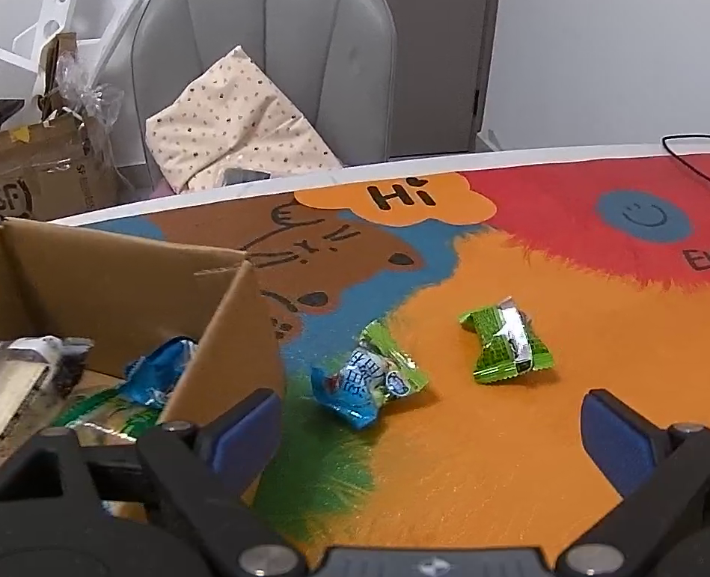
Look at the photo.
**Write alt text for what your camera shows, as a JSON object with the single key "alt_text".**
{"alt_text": "A robot gripper facing a colourfully painted table with two wrapped snacks on it, next to an open box, with a grey chair behind."}

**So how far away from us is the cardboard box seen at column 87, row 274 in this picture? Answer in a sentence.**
From where the picture was taken, the cardboard box seen at column 87, row 274 is about 25.5 cm away.

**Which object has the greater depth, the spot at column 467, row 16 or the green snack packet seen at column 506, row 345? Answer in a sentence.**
Of the spot at column 467, row 16 and the green snack packet seen at column 506, row 345, the one sitting further away is the spot at column 467, row 16.

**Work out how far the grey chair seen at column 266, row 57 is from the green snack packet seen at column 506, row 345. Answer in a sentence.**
The distance from the grey chair seen at column 266, row 57 to the green snack packet seen at column 506, row 345 is 84.5 cm.

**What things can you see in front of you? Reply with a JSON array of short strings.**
["painted table", "wrapped snacks", "open cardboard box", "grey chair", "spotted cushion or cloth", "cardboard box in the background", "black cable", "gripper fingers"]

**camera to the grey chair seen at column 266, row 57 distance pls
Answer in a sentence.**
In this image, the depth of the grey chair seen at column 266, row 57 is roughly 96.4 cm.

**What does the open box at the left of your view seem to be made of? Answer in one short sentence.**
It seems to be made of brown cardboard.

